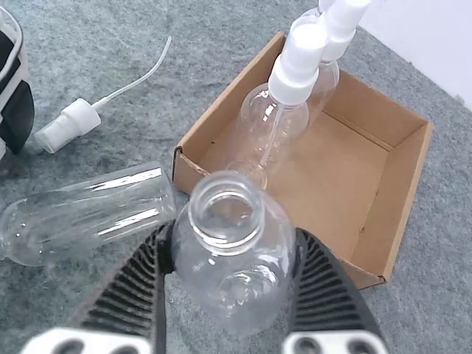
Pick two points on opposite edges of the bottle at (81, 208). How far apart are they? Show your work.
True size ≈ 4.8 cm
Opposite edges: (75, 184), (93, 247)
Size in pixels = √((93 − 75)² + (247 − 184)²) = 66 px
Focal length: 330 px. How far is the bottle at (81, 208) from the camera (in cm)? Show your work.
Distance from the camera = focal length × true size / size in pixels = 330 × 4.8 / 66 = 24.0 cm
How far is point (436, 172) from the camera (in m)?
0.334
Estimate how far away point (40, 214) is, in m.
0.221
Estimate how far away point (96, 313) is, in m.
0.083
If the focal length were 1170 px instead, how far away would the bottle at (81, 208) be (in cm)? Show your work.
Distance from the camera = focal length × true size / size in pixels = 1170 × 4.8 / 66 = 85.1 cm
